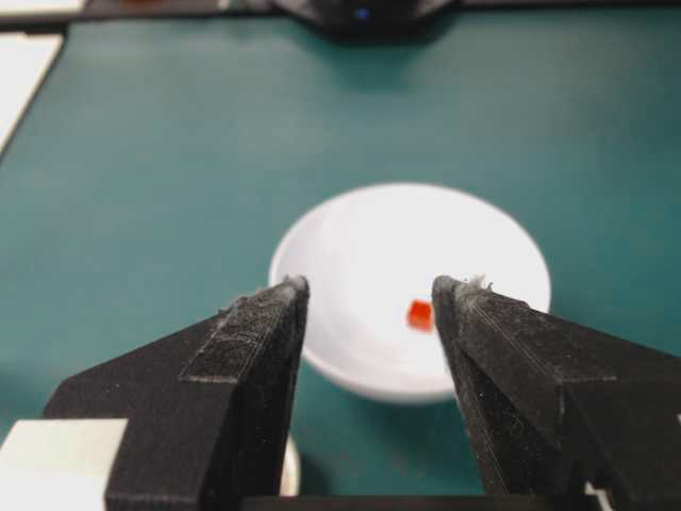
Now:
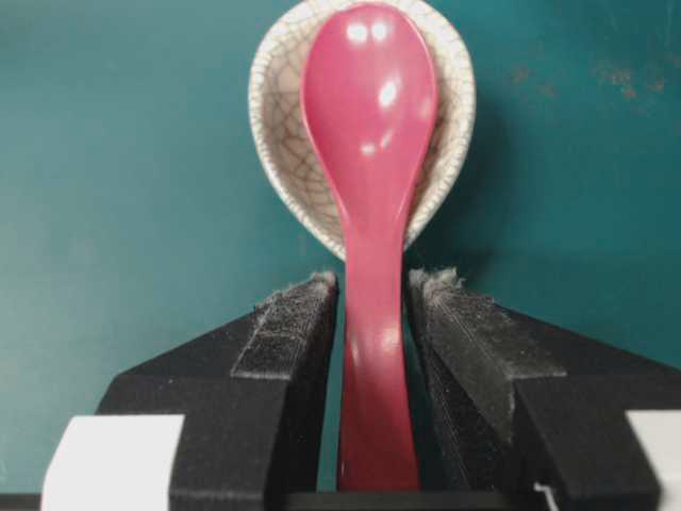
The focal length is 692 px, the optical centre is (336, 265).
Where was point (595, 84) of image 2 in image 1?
[383, 461]
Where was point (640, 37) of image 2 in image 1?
[415, 429]
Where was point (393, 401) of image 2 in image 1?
out of view
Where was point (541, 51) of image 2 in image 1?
[355, 437]
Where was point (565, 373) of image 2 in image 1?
on the gripper
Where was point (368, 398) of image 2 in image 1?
out of view
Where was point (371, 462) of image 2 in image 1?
out of view
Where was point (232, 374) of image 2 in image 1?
on the gripper
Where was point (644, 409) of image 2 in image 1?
out of view
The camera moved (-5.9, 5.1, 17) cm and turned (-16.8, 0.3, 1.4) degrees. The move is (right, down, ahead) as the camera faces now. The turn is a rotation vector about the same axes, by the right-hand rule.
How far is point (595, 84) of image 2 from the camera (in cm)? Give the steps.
Match in image 1: (383, 461)
Lens distortion: small
Without the rotation = (383, 461) rotated by (16.8, -0.3, -1.4) degrees = (380, 252)
Parallax in x = 380 - 595 = -215 px
Pixels from centre = 380 - 336 = 44 px
Depth = (focal length × move right - pixels from centre × move ahead) / parallax = (692 × (-5.9) - 44 × 17) / (-215) = (-4082.8 - 748) / (-215) = -4830.8 / (-215) = 22.5 cm
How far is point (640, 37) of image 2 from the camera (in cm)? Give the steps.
Match in image 1: (415, 429)
Lens distortion: small
Without the rotation = (415, 429) rotated by (16.8, -0.3, -1.4) degrees = (411, 221)
Parallax in x = 411 - 640 = -229 px
Pixels from centre = 411 - 336 = 75 px
Depth = (focal length × move right - pixels from centre × move ahead) / parallax = (692 × (-5.9) - 75 × 17) / (-229) = (-4082.8 - 1275) / (-229) = -5357.8 / (-229) = 23.4 cm
